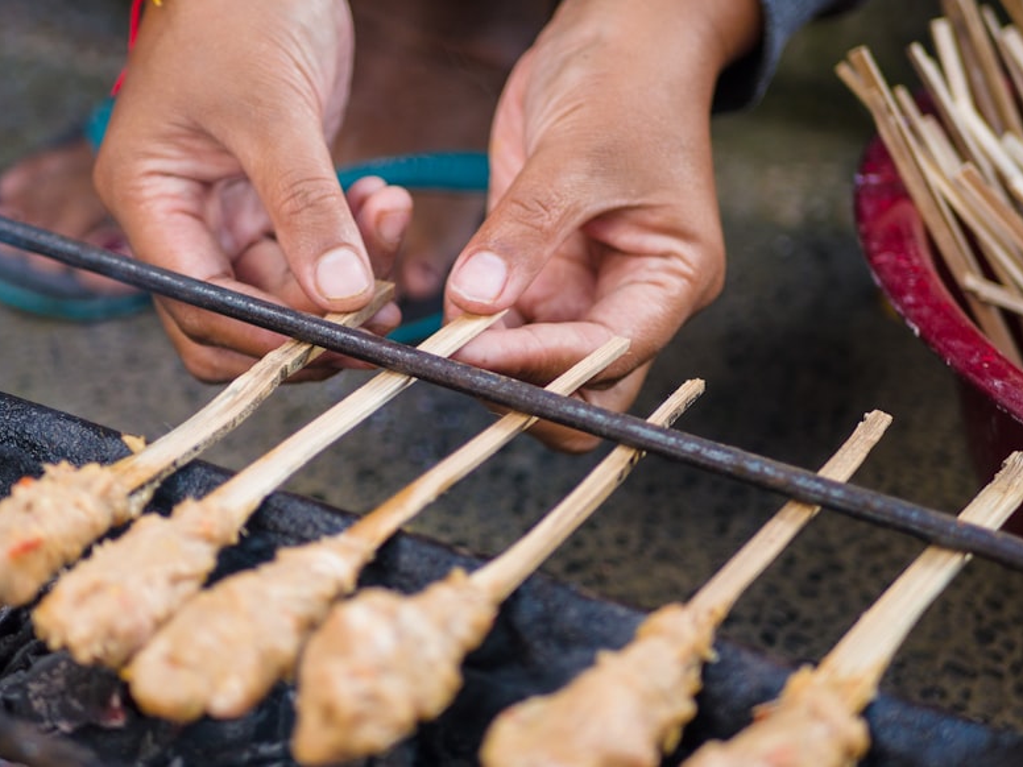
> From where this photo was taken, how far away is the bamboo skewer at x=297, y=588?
39.3 centimeters
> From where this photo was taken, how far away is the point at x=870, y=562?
63.9 centimeters
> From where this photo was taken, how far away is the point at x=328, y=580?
39.8 centimeters
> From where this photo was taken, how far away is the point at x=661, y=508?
66.8 centimeters
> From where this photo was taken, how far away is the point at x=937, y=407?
71.4 centimeters
